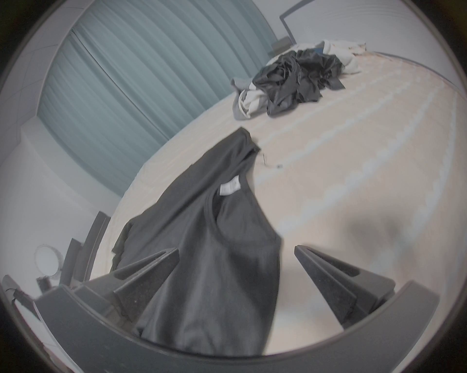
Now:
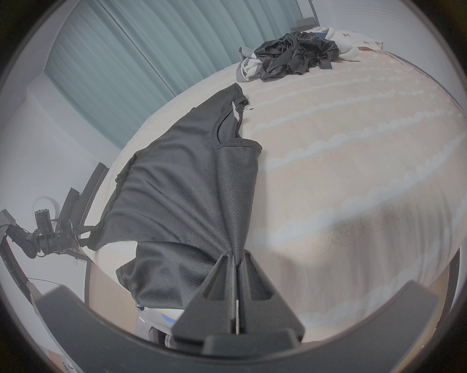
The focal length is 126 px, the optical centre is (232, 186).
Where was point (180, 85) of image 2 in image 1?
[170, 127]
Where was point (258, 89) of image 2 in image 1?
[273, 130]
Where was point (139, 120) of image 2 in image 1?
[135, 167]
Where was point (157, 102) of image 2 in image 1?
[151, 147]
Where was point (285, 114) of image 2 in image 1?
[341, 178]
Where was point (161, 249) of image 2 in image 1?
out of view
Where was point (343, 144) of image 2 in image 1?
[423, 224]
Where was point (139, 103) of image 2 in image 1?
[133, 149]
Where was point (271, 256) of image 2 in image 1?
out of view
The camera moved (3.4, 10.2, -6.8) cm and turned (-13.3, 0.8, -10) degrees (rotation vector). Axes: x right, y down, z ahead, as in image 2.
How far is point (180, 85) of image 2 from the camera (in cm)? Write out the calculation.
Match in image 1: (170, 127)
Lens distortion: too large to triangulate
Estimated depth ≈ 120.0 cm
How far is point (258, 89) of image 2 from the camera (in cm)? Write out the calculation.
Match in image 1: (273, 130)
Lens distortion: too large to triangulate
Estimated depth ≈ 27.1 cm
